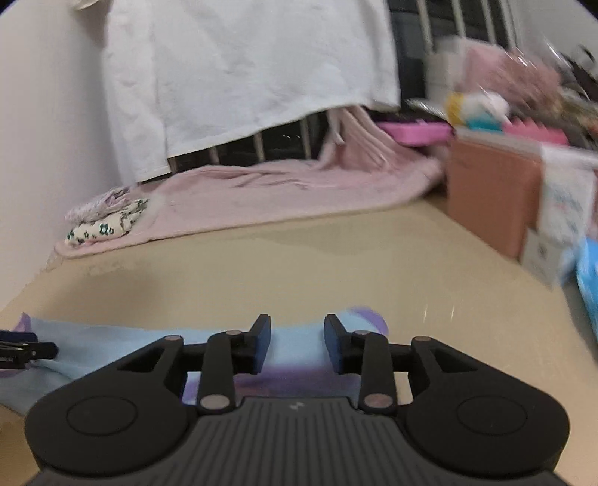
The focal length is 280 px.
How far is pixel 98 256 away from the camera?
457 mm

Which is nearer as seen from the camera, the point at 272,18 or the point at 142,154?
the point at 272,18

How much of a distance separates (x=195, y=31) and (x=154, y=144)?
1.078ft

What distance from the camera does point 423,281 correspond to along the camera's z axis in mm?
268

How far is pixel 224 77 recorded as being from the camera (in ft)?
1.908

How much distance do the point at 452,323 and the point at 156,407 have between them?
230 millimetres

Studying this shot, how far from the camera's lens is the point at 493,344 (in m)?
0.177

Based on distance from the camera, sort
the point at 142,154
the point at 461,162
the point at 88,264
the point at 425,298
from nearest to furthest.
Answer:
the point at 425,298
the point at 461,162
the point at 88,264
the point at 142,154

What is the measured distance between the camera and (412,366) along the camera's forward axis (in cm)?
8.0

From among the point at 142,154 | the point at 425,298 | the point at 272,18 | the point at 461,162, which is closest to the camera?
the point at 425,298

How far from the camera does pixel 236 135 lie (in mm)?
650

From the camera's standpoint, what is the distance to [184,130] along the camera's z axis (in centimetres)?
63.3

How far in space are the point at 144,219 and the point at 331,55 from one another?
21.97 inches

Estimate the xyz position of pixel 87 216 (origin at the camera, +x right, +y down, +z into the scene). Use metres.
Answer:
(-0.443, -0.082, 0.459)

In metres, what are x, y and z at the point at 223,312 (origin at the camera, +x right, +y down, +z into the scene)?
(-0.075, 0.057, 0.268)

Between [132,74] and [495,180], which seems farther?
[132,74]

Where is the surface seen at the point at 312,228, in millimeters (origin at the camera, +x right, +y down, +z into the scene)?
(22, -40, 428)

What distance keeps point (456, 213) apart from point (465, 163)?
0.268 feet

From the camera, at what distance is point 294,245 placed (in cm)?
38.1

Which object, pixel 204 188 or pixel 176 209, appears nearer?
pixel 176 209

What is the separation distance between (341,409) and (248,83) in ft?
2.364

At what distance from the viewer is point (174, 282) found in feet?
1.097

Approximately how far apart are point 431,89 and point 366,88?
0.645 ft
